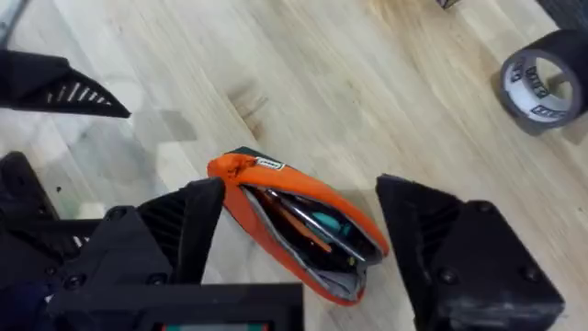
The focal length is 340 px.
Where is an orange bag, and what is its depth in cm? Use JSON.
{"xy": [309, 228], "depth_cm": 40.2}
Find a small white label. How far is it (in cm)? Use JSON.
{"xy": [264, 162], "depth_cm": 40.2}
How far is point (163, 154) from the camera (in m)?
0.460
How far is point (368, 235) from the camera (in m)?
0.336
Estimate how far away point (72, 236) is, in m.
0.283
